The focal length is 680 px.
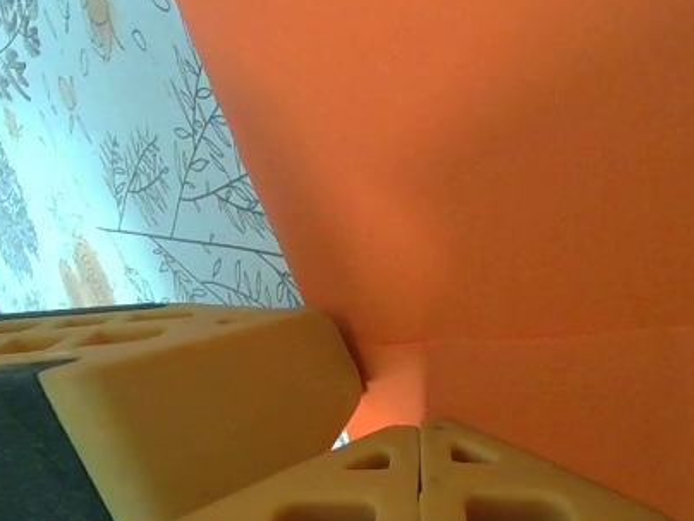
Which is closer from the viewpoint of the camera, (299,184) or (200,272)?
(299,184)

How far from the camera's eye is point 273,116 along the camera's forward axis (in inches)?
3.89

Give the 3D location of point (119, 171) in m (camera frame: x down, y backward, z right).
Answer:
(-0.022, -0.171, -0.055)

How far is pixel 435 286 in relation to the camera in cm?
8.3

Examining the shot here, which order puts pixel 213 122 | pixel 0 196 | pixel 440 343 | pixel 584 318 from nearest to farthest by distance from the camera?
pixel 584 318 → pixel 440 343 → pixel 213 122 → pixel 0 196

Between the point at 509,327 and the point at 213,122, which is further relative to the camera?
the point at 213,122

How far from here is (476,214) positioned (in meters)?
0.072

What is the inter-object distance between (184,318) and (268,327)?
0.69 inches

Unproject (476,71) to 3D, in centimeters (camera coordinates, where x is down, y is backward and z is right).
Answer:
(-1.8, -6.4, 1.3)

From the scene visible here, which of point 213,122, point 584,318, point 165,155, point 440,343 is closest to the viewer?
point 584,318

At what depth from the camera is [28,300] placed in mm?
392

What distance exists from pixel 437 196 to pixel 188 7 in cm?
5.9

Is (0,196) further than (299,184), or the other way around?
(0,196)

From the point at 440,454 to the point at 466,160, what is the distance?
0.116 ft

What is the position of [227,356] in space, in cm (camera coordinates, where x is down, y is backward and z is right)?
(1.2, -8.7, -1.5)

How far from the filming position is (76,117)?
0.186 metres

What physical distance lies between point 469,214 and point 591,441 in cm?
2.7

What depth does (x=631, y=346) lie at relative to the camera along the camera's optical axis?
6.2cm

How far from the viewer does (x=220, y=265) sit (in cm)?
13.8

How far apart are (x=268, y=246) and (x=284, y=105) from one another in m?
0.029

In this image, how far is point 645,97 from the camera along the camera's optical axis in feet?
0.169

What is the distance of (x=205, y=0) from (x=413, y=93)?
0.048m

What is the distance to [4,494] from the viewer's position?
3.00 inches
